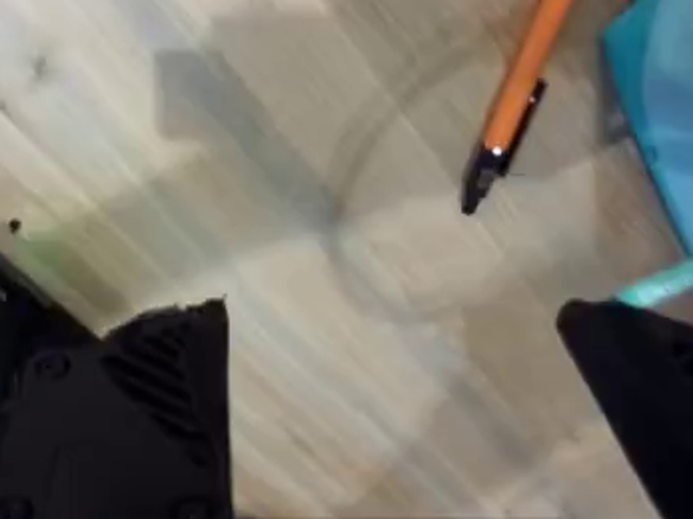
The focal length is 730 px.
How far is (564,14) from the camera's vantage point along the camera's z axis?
11.62 inches

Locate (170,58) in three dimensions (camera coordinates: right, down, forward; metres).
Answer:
(-0.073, -0.083, 0.295)

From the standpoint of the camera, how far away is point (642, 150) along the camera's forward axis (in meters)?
0.322

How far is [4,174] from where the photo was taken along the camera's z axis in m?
0.317

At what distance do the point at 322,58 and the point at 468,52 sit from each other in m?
0.059

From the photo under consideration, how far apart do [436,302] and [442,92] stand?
11.1 centimetres

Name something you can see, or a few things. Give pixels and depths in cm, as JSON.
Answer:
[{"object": "pen", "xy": [534, 56], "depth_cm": 30.2}]

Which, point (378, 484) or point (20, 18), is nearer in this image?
point (20, 18)

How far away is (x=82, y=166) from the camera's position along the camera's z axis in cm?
31.8

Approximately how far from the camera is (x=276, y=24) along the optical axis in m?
0.292

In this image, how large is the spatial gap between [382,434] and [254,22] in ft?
0.816

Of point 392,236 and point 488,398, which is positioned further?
point 488,398

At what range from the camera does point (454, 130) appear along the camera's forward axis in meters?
0.326

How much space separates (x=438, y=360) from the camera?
40.2 cm

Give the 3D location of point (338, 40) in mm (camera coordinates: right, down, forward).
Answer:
(-4, -88, 298)

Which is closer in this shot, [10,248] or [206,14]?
[206,14]

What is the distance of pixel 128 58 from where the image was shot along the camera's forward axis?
293 millimetres

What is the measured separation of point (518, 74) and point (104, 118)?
0.173 metres
